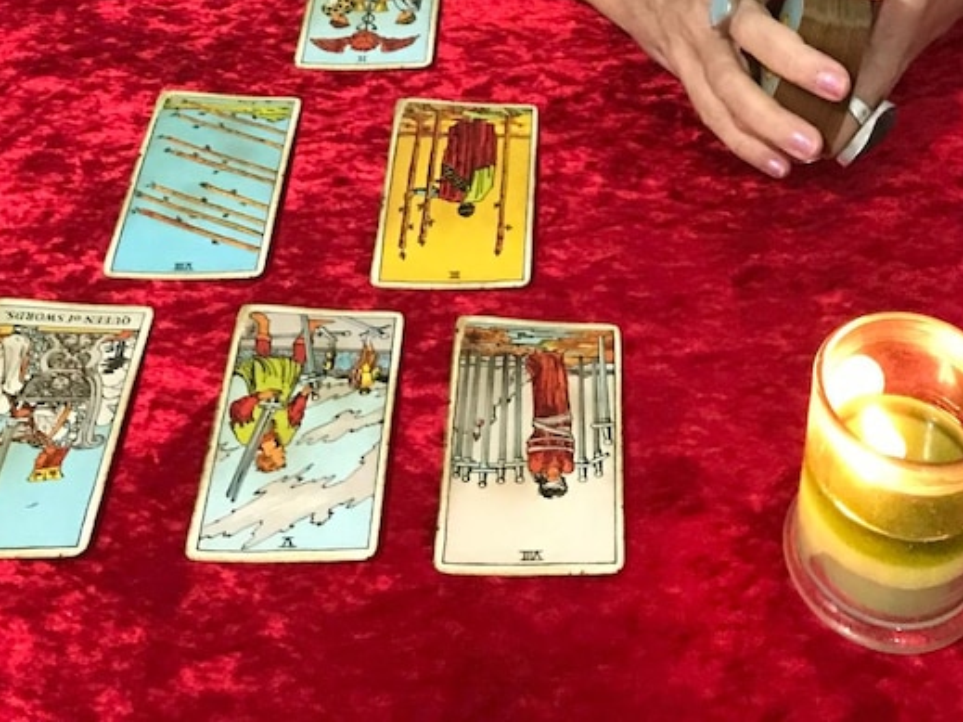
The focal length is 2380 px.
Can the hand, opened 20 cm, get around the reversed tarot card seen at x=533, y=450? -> yep
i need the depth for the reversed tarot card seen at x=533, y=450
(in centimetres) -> The camera is 93.3 cm from the reversed tarot card seen at x=533, y=450.
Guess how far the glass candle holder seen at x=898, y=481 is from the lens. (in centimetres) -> It's roughly 84.6 cm from the lens.
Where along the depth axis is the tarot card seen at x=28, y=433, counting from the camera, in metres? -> I'd estimate 0.930 m.
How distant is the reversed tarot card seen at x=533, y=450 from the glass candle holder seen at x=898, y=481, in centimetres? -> About 15.8 cm, straight-line.
